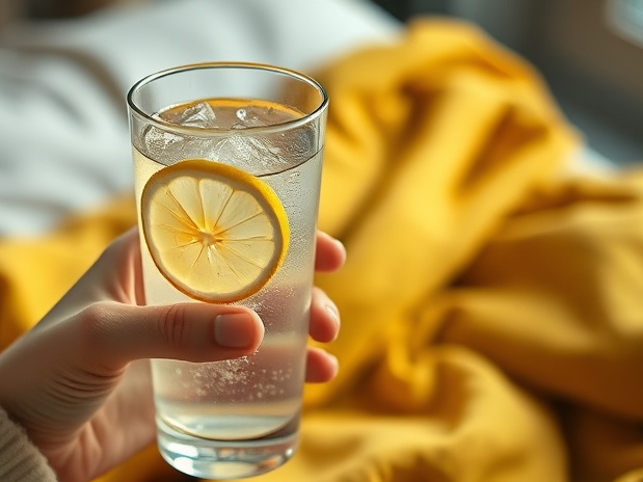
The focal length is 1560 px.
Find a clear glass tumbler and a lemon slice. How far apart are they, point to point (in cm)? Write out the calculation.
Clear glass tumbler: at (290, 169), depth ≈ 53.2 cm
Lemon slice: at (213, 230), depth ≈ 52.5 cm
Gap across the image ≈ 3.3 cm
Depth gap = 53.2 − 52.5 = 0.7 cm
Distance = √(gap across the image² + depth gap²) = √(3.3² + 0.7²) = 3.4 cm
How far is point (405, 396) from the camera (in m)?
0.71
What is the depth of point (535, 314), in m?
0.73
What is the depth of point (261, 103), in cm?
56.6
